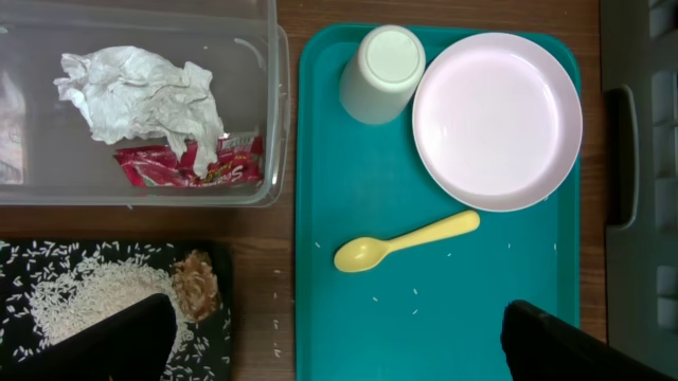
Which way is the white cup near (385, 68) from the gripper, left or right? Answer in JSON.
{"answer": "right"}
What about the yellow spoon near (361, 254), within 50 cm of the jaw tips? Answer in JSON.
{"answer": true}
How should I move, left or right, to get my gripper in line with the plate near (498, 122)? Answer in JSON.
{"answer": "right"}
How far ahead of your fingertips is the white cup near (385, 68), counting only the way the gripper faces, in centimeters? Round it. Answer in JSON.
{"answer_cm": 22}
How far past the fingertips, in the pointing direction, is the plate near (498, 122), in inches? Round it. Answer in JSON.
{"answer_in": 12}
